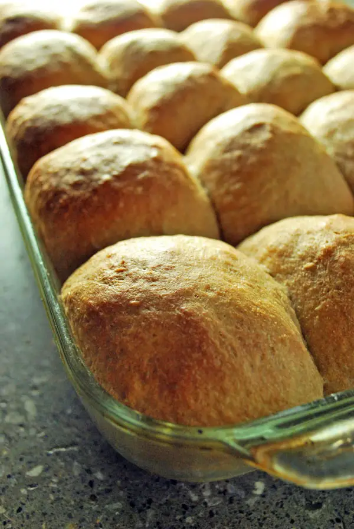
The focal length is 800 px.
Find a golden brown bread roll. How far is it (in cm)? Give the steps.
Pixel: (189, 331)
Edges: (67, 281), (322, 386)
Apparent size = sqrt((322 - 67)**2 + (386 - 281)**2) = 276 px
Actual size ~ 7.0 cm
Distance from the camera = focal length * actual size / apparent size = 800 * 7.0 / 276 = 20.3 cm
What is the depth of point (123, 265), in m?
0.215
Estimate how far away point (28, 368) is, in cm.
26.3
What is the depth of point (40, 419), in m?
0.244
